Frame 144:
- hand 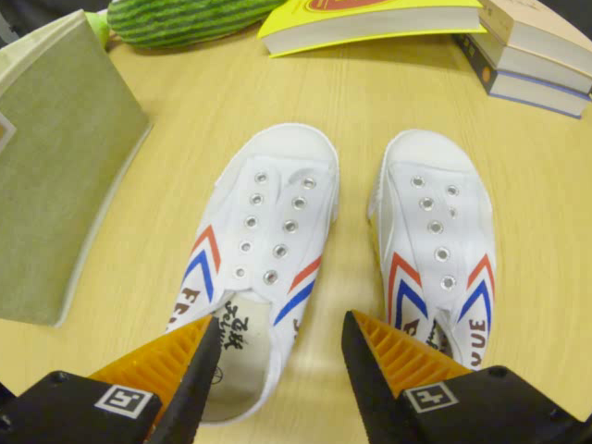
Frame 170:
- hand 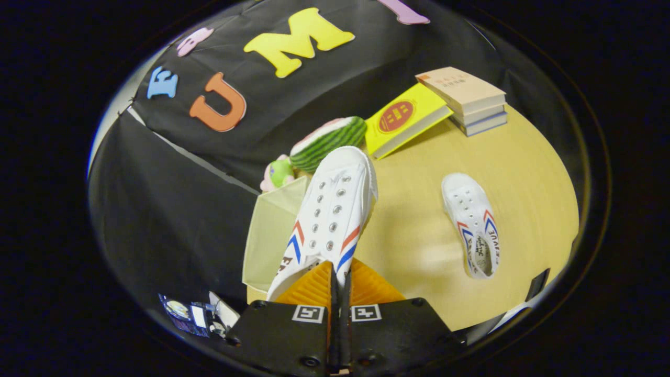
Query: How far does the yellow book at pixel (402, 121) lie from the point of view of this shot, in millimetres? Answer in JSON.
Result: {"value_mm": 399}
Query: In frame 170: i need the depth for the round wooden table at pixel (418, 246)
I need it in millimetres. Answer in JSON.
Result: {"value_mm": 317}
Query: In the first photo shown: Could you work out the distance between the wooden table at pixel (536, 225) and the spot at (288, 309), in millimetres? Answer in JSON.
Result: {"value_mm": 232}
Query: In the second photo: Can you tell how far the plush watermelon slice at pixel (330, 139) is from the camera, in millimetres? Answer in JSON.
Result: {"value_mm": 476}
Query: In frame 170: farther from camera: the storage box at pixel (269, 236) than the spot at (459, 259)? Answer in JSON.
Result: {"value": true}
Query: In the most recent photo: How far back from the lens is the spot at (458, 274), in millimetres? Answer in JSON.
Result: {"value_mm": 235}
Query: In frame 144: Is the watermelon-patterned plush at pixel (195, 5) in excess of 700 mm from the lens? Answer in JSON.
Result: {"value": false}
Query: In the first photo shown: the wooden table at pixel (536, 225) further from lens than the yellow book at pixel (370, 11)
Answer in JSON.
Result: {"value": false}
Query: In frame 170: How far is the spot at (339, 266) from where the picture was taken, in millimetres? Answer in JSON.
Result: {"value_mm": 116}
